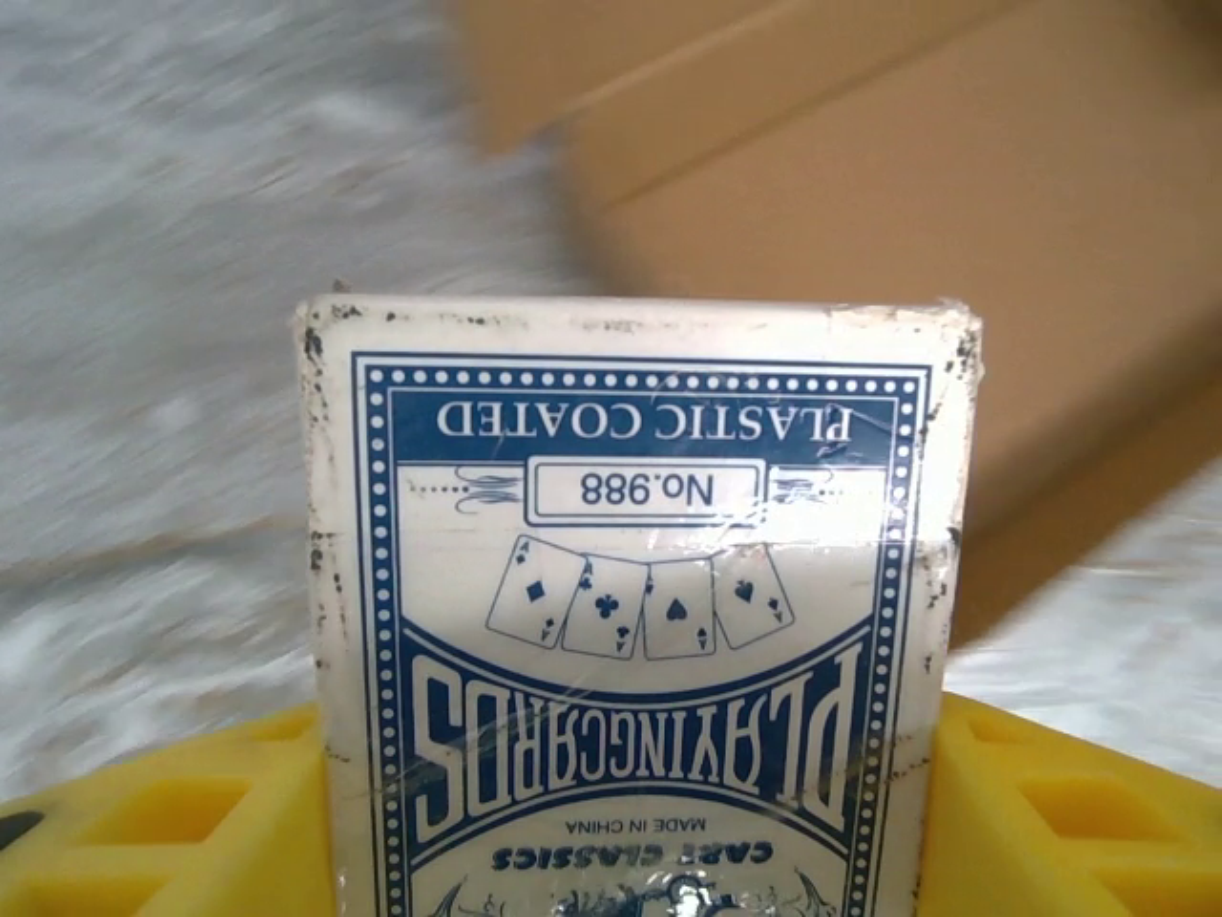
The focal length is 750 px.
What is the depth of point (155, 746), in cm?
20.8
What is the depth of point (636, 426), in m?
0.068
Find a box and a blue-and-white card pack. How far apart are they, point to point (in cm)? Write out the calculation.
Box: pixel (1012, 157), depth: about 28.0 cm
Blue-and-white card pack: pixel (634, 553), depth: about 7.0 cm
Gap across the image: about 19.1 cm
Depth gap = 28.0 - 7.0 = 21.0 cm
Total distance = sqrt(gap across the image^2 + depth gap^2) = sqrt(19.1^2 + 21.0^2) = 28.4 cm
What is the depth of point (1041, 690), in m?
0.243
